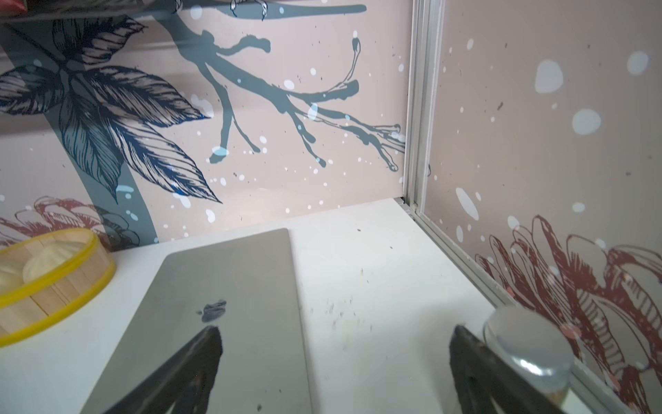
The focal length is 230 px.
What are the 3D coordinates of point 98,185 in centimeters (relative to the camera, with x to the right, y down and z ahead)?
(-45.5, -3.7, 45.2)

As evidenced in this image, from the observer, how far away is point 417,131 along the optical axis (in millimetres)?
509

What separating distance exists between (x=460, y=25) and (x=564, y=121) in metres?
0.220

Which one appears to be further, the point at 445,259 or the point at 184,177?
the point at 184,177

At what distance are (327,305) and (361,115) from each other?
375 millimetres

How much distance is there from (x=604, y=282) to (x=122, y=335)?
0.566m

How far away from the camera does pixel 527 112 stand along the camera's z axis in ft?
0.964

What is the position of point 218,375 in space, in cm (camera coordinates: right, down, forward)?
(-11.5, 16.1, 23.6)

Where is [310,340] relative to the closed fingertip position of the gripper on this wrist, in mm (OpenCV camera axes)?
(-24, 97, 177)

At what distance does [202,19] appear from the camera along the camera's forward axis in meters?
0.384

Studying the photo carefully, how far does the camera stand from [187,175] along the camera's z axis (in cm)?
47.9

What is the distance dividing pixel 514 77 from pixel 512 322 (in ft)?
0.970

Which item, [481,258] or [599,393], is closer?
[599,393]

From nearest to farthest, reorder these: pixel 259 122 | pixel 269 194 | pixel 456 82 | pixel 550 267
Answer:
pixel 550 267 → pixel 456 82 → pixel 259 122 → pixel 269 194

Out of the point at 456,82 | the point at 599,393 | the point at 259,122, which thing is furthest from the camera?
the point at 259,122

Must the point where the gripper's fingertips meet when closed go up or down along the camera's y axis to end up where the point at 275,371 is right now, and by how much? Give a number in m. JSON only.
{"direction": "down", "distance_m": 0.106}

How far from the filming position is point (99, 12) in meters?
0.338

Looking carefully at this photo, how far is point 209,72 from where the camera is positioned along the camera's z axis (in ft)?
1.369

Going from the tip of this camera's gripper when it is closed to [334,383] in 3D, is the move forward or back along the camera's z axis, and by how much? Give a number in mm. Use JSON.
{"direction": "forward", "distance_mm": 137}

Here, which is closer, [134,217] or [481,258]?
[481,258]

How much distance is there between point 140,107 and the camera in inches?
16.35

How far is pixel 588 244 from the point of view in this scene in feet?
0.838

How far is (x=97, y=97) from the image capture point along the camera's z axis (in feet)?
1.303

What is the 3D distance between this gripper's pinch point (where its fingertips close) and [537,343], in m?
0.137

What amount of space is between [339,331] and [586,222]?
29.7 cm

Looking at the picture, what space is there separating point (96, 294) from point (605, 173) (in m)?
0.664

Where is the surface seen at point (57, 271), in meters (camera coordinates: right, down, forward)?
(-0.373, 0.084, 0.316)
